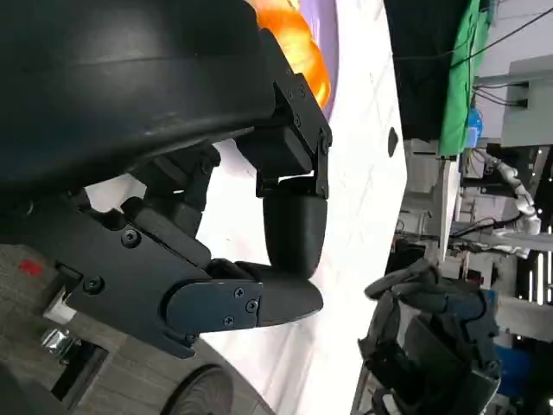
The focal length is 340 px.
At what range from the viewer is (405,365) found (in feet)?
0.778

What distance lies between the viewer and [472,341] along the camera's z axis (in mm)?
205

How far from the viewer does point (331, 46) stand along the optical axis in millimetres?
307

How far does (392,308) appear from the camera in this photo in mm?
242

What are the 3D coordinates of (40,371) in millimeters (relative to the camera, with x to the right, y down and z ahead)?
(-529, 358, 738)

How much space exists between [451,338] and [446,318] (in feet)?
0.041

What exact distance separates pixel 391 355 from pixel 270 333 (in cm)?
13.3

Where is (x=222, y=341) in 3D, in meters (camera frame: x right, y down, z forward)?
(-0.046, 0.104, 0.267)

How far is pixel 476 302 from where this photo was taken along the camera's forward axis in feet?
0.712

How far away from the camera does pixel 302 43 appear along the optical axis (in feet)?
0.637

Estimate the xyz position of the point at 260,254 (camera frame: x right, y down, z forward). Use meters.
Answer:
(-0.017, 0.039, 0.287)

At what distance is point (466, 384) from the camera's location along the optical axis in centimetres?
19.7

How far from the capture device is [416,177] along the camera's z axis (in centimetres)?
256.9

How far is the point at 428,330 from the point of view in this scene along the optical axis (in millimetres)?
230

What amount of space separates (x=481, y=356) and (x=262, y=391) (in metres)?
0.209

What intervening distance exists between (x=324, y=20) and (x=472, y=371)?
0.294 meters
